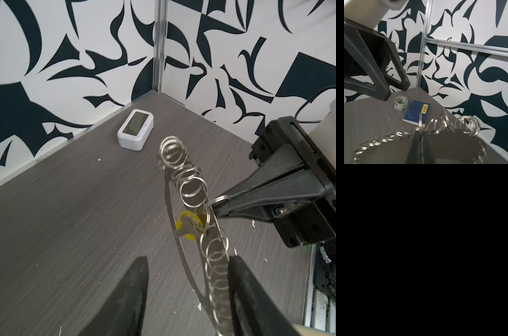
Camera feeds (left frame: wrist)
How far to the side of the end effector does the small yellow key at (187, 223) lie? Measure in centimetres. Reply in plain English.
The lateral move that lines the hand up with the small yellow key at (187, 223) is 0.2 cm to the right.

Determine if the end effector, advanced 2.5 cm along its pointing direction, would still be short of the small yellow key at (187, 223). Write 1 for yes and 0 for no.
1

